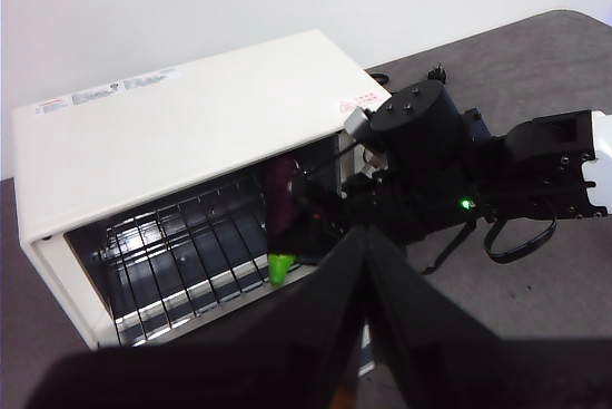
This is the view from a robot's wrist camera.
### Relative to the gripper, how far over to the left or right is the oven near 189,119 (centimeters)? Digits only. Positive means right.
-17.9

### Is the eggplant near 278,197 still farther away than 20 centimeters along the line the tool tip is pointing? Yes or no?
yes

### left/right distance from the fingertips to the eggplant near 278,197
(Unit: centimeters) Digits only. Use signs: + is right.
-9.5

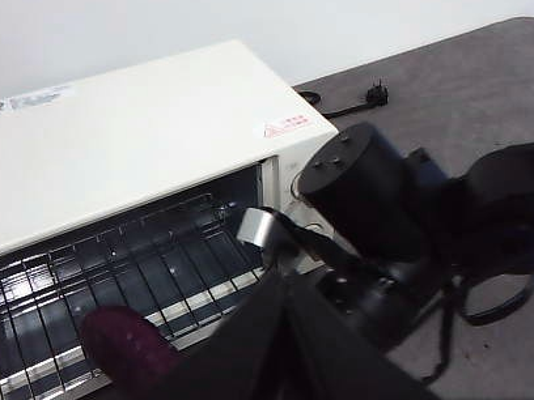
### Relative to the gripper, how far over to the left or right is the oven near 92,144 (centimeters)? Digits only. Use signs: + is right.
-16.7

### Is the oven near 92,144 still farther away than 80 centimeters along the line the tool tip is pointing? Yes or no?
no

